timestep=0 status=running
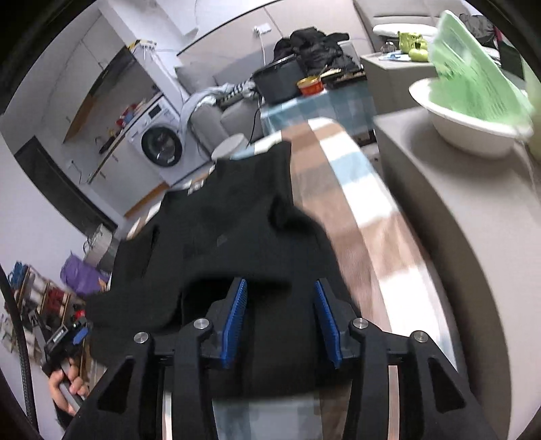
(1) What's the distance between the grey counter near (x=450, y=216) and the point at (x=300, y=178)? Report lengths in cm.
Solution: 22.7
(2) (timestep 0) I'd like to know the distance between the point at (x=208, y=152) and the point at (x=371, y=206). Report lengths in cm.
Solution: 222.1
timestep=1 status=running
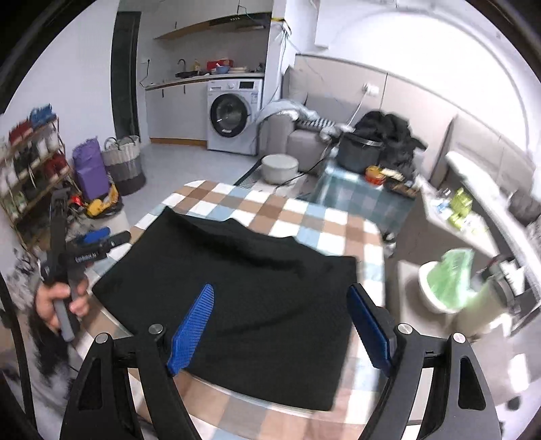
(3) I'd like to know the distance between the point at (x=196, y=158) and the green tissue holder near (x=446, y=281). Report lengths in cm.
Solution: 245.7
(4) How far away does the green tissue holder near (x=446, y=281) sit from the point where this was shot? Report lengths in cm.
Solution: 33.1
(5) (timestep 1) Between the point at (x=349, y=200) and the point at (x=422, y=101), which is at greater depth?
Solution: point at (x=422, y=101)
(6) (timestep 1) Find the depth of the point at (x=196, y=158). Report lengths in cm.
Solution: 216.3
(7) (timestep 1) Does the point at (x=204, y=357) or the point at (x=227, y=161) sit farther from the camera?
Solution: point at (x=227, y=161)
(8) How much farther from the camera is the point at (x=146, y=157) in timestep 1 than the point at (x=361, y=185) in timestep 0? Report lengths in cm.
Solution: 196.2
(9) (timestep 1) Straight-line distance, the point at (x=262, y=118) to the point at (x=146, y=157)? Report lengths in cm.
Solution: 163.3
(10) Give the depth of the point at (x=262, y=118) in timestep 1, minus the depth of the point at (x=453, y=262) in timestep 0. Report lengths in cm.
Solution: 173.1
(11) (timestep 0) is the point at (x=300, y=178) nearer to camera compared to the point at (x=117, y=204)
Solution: Yes
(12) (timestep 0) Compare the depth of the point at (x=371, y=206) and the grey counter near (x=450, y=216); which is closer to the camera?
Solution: grey counter near (x=450, y=216)
